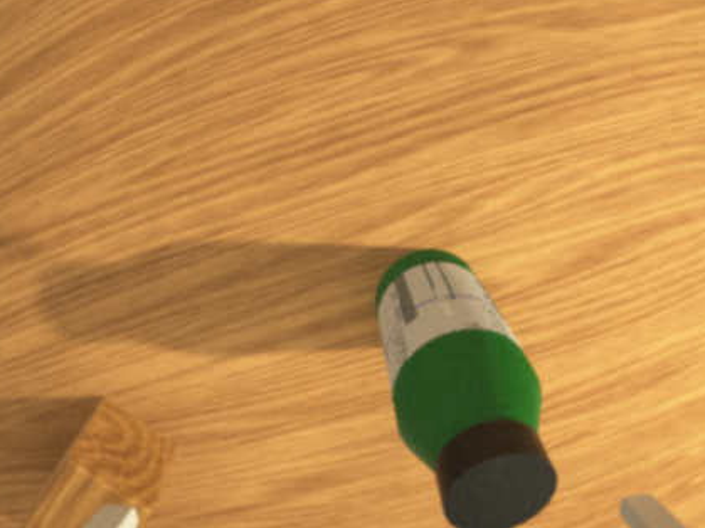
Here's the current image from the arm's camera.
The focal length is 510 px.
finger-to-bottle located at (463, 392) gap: 5.0 centimetres
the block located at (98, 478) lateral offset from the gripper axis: 11.8 centimetres left
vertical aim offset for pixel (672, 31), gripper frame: 14.1 centimetres up
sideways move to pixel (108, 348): 12.3 centimetres left
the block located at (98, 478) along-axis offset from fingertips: 9.8 centimetres
